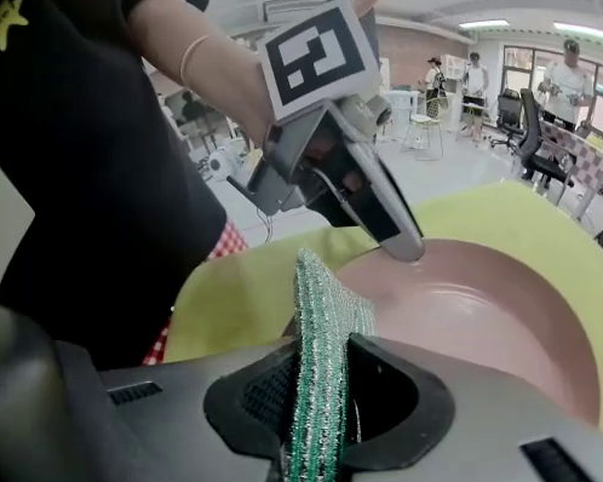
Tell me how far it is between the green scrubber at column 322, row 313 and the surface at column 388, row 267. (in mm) 87
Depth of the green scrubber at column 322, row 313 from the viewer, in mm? 86
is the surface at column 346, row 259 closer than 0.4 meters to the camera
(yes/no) Yes.
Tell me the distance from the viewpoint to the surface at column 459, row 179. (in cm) 152.4
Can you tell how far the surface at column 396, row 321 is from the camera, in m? 0.131
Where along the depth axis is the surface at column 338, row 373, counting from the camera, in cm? 7.0
